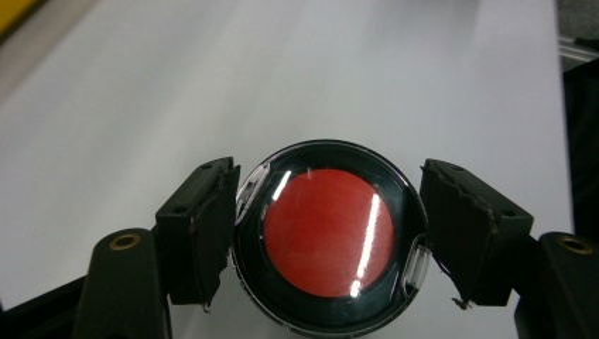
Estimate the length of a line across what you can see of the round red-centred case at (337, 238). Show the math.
True size ≈ 5.2 cm
Opposite edges: (233, 238), (425, 238)
Size in pixels = 425 − 233 = 192 px
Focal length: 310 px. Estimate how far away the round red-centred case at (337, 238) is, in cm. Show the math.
Depth = focal length × true size ÷ size in pixels = 310 × 5.2 ÷ 192 = 8.4 cm
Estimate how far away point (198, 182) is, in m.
0.082
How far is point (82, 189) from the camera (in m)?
0.161
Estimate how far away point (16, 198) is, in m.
0.159
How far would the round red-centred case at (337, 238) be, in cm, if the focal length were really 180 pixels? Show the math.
Depth = focal length × true size ÷ size in pixels = 180 × 5.2 ÷ 192 = 4.9 cm
